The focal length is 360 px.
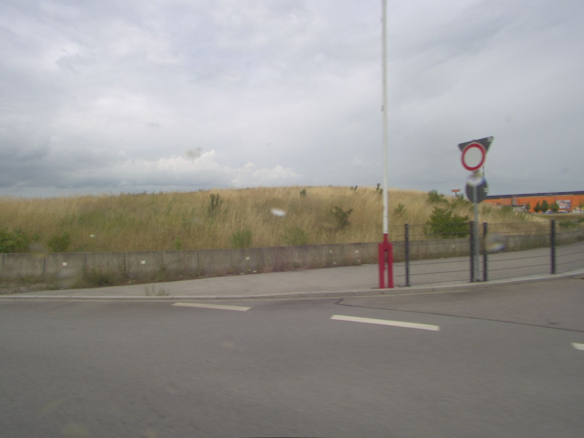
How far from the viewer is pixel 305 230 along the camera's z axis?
14314 mm

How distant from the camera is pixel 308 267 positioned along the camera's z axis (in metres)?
11.4

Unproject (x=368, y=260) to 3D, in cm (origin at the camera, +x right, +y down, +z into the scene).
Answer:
(265, 138, 1260)

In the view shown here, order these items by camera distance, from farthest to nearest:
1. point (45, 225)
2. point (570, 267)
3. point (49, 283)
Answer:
1. point (45, 225)
2. point (570, 267)
3. point (49, 283)

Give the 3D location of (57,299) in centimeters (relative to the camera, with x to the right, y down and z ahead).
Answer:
(-469, 155, 698)

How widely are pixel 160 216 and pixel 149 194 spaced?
8331mm

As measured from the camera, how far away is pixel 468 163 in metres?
8.08

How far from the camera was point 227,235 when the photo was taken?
562 inches

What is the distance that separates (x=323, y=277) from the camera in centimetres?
936

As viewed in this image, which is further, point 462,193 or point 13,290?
point 462,193

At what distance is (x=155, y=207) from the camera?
1685cm

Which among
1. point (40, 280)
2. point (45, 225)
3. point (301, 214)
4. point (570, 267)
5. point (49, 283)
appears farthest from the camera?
point (301, 214)

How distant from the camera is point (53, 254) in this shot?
958 cm

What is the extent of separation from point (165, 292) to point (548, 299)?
23.8 feet

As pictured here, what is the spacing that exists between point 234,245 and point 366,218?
28.0 ft

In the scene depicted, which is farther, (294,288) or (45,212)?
(45,212)

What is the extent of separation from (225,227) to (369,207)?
9.41 metres

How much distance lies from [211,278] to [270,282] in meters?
1.85

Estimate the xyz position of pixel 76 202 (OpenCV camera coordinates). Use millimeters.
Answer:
(-10314, -739, 16809)

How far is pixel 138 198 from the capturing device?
19.4 m

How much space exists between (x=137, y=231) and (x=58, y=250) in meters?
4.36

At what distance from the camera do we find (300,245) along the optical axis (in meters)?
11.8

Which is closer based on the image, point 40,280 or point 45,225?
point 40,280
